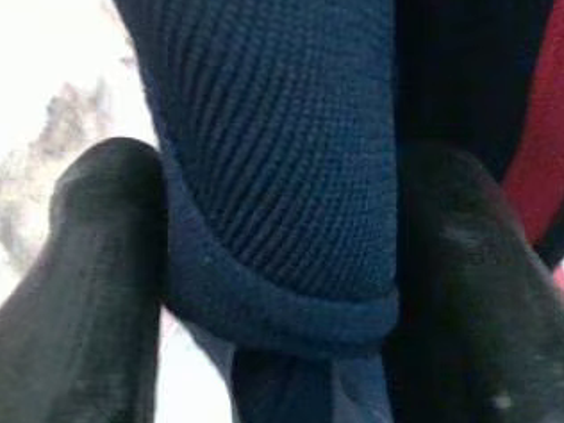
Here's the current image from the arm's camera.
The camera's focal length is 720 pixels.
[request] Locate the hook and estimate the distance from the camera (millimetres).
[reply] Hook not found
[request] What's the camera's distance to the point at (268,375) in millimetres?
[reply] 76mm
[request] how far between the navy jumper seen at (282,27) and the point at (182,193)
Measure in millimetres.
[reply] 18mm
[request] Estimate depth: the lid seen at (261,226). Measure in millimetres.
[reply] Not in this picture
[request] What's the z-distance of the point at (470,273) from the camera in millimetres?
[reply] 69mm
